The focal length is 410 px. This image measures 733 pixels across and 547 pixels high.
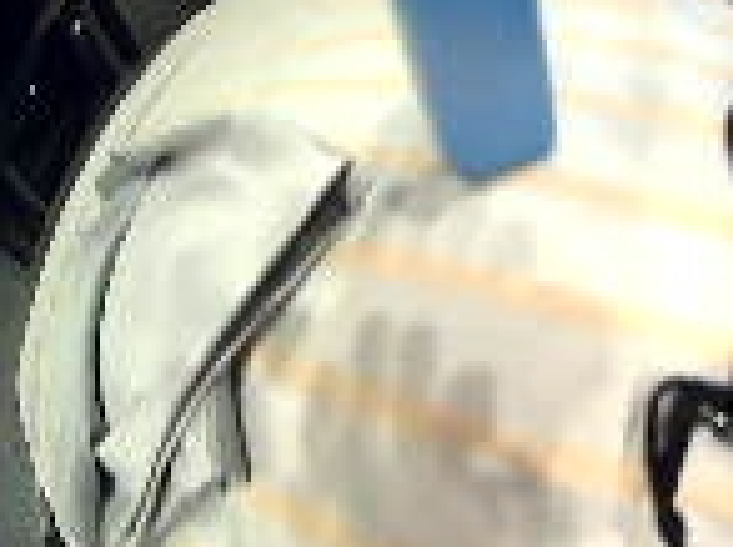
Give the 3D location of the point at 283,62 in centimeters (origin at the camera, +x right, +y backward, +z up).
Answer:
(-10.0, -37.5, 19.2)

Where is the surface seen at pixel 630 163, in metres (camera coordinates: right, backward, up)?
(0.124, -0.172, 0.060)

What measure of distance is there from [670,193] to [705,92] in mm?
87

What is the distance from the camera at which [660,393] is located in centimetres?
11.7

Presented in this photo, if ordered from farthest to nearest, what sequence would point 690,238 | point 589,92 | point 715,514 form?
point 589,92 > point 690,238 > point 715,514

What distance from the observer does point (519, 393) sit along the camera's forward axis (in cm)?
15.5

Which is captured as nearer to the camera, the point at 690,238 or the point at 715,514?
the point at 715,514

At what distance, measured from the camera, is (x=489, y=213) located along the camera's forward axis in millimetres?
195

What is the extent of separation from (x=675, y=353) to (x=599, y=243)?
6.1 cm

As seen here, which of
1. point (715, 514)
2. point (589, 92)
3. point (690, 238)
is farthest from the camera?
point (589, 92)

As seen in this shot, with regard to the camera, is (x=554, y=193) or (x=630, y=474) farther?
(x=554, y=193)

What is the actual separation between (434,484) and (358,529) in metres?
0.044

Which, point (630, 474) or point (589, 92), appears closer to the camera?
point (630, 474)

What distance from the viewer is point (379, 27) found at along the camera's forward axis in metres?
0.328

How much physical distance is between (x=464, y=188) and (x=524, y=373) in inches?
3.97

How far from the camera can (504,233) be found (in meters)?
0.187

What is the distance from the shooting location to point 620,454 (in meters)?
0.125

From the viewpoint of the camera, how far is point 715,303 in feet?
0.416

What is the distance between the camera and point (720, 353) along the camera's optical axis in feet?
0.389

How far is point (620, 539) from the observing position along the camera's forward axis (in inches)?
4.43

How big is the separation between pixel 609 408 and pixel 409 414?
88 mm

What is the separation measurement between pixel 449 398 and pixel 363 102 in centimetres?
20.1

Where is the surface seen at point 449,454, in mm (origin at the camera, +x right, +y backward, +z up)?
(30, -163, -75)
